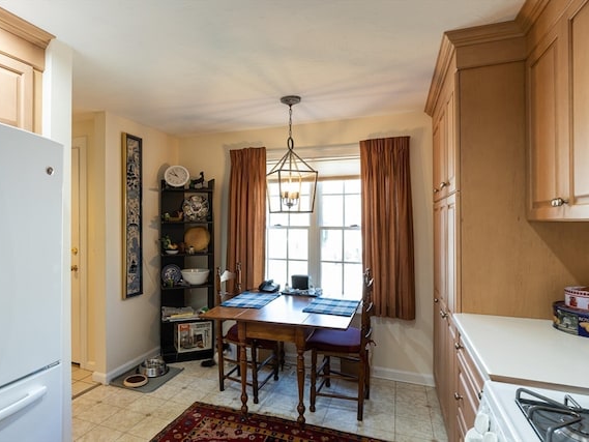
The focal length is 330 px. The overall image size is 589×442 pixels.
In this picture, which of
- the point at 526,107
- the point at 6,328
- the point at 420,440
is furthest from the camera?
the point at 420,440

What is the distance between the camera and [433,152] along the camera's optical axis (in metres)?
2.98

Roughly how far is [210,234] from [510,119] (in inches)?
112

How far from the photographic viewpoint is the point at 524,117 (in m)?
1.75

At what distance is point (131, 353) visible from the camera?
10.7 feet

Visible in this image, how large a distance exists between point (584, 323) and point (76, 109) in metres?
3.80

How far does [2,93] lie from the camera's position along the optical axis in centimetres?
160

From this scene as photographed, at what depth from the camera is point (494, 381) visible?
1.21m

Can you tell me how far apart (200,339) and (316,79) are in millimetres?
2751

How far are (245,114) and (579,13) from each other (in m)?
2.38

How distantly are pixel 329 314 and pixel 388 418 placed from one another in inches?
34.8

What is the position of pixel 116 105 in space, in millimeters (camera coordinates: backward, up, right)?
(-2813, 1000, -1540)

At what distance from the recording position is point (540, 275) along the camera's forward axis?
69.0 inches

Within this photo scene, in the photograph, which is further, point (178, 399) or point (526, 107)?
point (178, 399)

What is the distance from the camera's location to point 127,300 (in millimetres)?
3220

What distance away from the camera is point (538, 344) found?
1453mm

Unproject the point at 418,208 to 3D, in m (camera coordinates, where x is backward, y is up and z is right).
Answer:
(-3.08, 0.11, 1.13)

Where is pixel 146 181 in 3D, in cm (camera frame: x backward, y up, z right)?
(-344, 41, -156)

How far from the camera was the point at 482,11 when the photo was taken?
163cm

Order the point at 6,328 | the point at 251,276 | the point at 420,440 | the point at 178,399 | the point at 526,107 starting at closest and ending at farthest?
the point at 6,328, the point at 526,107, the point at 420,440, the point at 178,399, the point at 251,276

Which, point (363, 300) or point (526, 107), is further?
point (363, 300)

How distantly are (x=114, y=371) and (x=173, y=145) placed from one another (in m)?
2.45

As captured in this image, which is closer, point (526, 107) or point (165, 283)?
point (526, 107)
